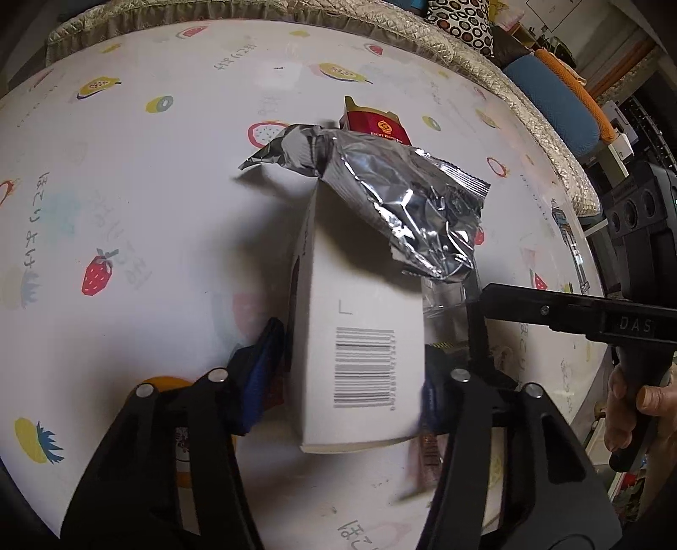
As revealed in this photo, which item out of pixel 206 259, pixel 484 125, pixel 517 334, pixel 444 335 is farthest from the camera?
pixel 484 125

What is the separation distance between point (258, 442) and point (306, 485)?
0.04 meters

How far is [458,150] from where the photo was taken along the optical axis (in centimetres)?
26.2

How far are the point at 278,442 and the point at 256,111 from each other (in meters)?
0.23

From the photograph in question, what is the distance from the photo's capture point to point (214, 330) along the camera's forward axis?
11.6 centimetres

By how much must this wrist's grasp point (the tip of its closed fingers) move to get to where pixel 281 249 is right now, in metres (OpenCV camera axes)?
(-0.033, -0.043, 0.014)

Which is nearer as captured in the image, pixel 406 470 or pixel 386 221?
pixel 386 221

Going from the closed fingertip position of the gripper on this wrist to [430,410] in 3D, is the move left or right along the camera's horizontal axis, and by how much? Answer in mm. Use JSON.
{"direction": "right", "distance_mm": 29}

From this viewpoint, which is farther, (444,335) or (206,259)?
(444,335)

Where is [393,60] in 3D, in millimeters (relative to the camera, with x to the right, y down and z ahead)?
(86, -330, 321)

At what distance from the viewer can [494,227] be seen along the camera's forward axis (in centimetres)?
23.1

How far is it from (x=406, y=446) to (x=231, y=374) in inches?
4.58

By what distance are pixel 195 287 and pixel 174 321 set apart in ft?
0.07

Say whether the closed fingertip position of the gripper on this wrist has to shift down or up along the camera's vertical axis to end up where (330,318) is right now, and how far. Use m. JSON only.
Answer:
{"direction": "up", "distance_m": 0.018}

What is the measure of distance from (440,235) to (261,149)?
0.352ft

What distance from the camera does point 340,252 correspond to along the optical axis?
0.09 metres

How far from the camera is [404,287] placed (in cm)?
9.2

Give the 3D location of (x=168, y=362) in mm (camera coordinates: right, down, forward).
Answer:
(-84, 48, 102)

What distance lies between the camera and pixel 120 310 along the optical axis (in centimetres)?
9.9

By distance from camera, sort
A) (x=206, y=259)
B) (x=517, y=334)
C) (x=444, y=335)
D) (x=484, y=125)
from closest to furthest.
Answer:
(x=206, y=259) < (x=444, y=335) < (x=517, y=334) < (x=484, y=125)

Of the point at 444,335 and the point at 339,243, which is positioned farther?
the point at 444,335

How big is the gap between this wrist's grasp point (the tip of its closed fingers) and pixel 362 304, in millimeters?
51

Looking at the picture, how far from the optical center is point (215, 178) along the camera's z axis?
0.14m

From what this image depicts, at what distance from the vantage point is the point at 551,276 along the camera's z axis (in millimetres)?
253

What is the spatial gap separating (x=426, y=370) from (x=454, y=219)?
5.7 centimetres

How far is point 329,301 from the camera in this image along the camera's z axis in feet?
0.27

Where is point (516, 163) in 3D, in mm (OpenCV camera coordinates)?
(291, -166, 334)
